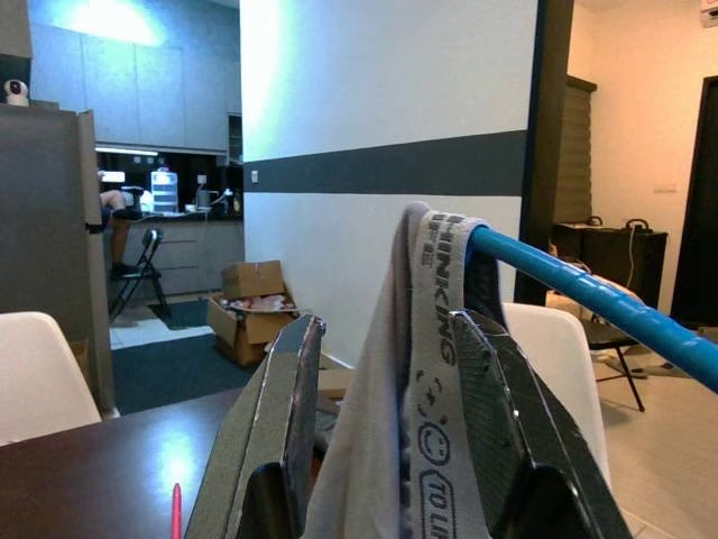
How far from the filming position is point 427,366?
0.13 meters

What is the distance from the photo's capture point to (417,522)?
133mm

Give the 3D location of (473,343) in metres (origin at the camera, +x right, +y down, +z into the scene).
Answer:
(0.023, 0.016, 0.094)

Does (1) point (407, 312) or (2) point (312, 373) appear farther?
(1) point (407, 312)

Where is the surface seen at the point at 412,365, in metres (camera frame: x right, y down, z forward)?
(0.015, 0.031, 0.137)

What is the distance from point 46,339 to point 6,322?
0.283 feet

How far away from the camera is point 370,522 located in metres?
0.15

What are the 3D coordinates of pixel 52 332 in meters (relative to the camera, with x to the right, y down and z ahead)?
(-0.690, 0.155, 0.998)

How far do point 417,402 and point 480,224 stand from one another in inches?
2.19

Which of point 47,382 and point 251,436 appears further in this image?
point 47,382

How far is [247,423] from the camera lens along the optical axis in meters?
0.07

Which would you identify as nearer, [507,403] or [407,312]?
[507,403]

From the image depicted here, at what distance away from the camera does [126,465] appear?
1.897 feet

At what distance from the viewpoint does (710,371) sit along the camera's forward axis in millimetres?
79

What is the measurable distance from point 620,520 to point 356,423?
106 mm

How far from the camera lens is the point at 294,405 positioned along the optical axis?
3.03 inches

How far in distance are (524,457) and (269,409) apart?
0.04 metres

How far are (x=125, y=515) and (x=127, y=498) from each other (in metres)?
0.03

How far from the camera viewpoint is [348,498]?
0.517ft

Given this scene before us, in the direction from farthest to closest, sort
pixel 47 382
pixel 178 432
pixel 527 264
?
pixel 47 382
pixel 178 432
pixel 527 264

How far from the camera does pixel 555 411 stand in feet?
0.25

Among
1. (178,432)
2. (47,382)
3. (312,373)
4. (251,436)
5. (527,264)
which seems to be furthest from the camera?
(47,382)

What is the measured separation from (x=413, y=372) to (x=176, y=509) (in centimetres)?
48.6
